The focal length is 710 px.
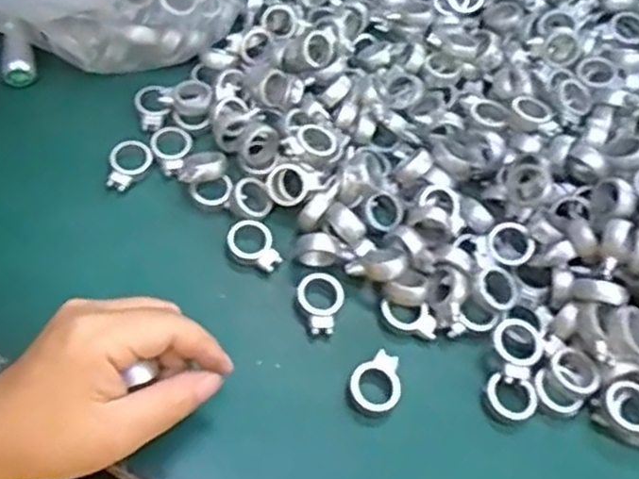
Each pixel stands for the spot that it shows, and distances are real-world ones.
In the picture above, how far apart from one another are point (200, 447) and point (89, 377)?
0.087 m

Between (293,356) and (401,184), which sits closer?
(293,356)

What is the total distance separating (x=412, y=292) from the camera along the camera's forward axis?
411 mm

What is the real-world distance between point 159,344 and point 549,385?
0.214 meters

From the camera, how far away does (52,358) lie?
311mm

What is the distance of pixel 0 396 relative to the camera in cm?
31.9

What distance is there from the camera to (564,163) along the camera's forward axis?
447mm

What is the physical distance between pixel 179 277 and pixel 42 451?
123 millimetres

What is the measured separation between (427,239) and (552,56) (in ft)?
0.545

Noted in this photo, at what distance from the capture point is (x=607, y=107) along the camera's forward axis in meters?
0.466

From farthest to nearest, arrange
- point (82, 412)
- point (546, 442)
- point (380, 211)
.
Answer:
point (380, 211), point (546, 442), point (82, 412)

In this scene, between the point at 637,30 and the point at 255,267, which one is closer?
the point at 255,267

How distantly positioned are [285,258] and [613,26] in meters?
0.293

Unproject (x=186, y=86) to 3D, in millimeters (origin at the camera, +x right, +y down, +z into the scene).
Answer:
(-88, -102, 457)

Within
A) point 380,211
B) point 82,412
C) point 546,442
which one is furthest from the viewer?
point 380,211

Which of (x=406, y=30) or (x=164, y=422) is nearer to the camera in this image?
(x=164, y=422)

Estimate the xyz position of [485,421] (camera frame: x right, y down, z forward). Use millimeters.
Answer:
(86, 93, 403)

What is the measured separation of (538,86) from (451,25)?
76mm

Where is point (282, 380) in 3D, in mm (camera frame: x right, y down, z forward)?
(-21, 74, 397)

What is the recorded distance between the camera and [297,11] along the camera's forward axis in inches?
19.47

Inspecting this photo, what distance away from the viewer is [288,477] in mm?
379

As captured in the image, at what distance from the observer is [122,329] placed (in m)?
0.321

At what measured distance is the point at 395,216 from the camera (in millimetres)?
445
